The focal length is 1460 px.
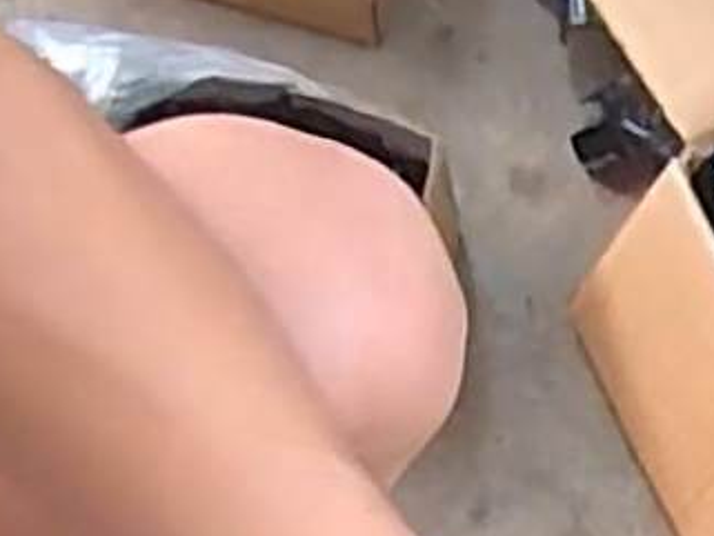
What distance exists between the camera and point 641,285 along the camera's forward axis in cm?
74.1

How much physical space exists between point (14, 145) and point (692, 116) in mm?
456

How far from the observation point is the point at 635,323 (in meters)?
0.745

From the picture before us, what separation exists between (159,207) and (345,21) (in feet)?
1.858

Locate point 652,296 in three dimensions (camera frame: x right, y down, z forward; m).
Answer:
(0.150, 0.015, 0.734)

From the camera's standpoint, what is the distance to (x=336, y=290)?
0.378 m

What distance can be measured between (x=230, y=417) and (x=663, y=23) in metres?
0.509

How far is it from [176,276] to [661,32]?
1.568ft

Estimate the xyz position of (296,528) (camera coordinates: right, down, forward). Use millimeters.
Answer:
(-11, 48, 273)

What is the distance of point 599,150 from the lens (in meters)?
0.854

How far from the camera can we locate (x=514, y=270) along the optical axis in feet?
2.769

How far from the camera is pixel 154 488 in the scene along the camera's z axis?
28.9cm

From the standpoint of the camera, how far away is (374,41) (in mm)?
907

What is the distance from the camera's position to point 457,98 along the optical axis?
900 millimetres

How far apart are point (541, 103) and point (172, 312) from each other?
598 mm

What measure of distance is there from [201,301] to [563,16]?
2.008ft

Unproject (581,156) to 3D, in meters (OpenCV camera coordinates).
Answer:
(0.134, -0.066, 0.861)

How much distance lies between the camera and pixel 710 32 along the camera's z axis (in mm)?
730
